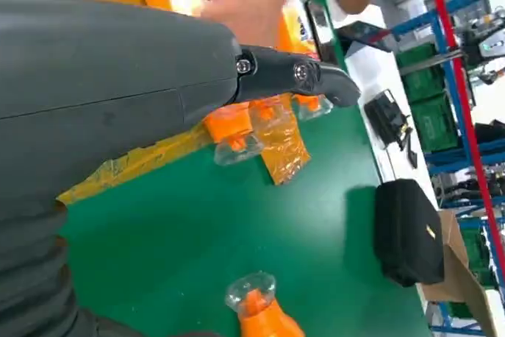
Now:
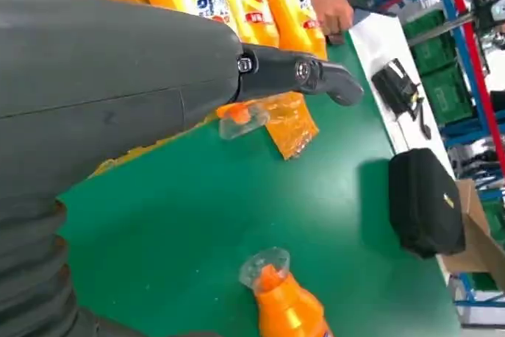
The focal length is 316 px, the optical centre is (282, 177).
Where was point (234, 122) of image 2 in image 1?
[230, 149]
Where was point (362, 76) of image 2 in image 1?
[355, 105]
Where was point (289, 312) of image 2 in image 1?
out of view
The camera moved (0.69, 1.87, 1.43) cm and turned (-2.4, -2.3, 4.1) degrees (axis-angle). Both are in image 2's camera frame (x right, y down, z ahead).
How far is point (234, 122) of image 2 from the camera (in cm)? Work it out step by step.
Same point in image 1: (230, 149)
Lens distortion: small
With the camera's turn undone = (230, 149) rotated by (2.4, 2.3, -4.1) degrees = (240, 139)
Shift in y = 139 − 122 = 17 px
Pixels from centre = 139 − 177 = -38 px
Depth = (focal length × move down − pixels from centre × move ahead) / shift = (316 × 1.87 − (-38) × 1.43) / 17 = (590.92 − (-54.34)) / 17 = 645.26 / 17 = 38.0 cm
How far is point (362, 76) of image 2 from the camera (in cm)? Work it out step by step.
Same point in image 1: (355, 105)
Lens distortion: small
With the camera's turn undone = (355, 105) rotated by (2.4, 2.3, -4.1) degrees = (363, 85)
Shift in y = 85 − 76 = 9 px, too small to triangulate
Depth ≈ 82.2 cm
